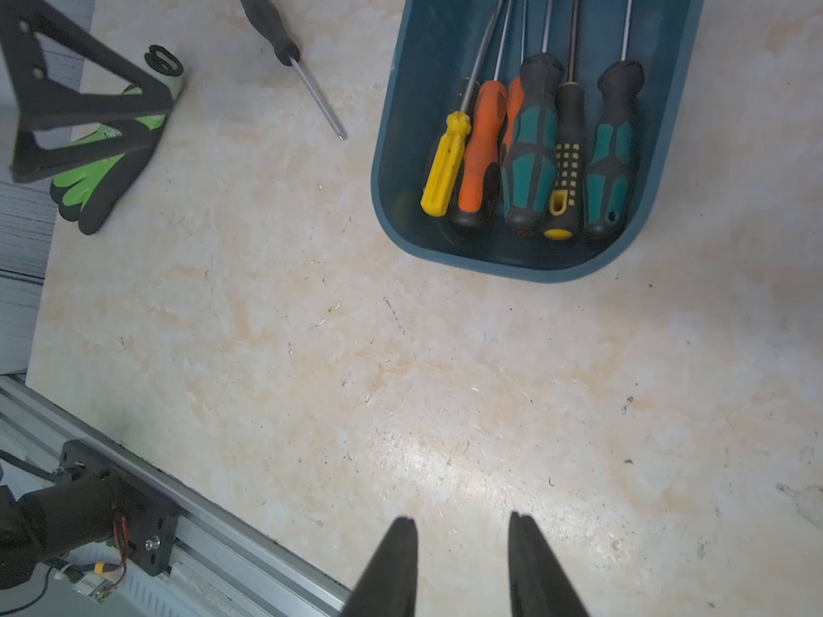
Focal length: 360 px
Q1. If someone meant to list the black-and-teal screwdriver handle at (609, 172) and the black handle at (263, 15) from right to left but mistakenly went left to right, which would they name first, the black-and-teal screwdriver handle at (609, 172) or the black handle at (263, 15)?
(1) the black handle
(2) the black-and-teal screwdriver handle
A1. (1) the black handle

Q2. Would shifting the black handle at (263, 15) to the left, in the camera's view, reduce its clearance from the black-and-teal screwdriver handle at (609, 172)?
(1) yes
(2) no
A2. (2) no

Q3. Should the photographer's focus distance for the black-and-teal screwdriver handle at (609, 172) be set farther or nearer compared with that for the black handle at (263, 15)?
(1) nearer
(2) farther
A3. (1) nearer

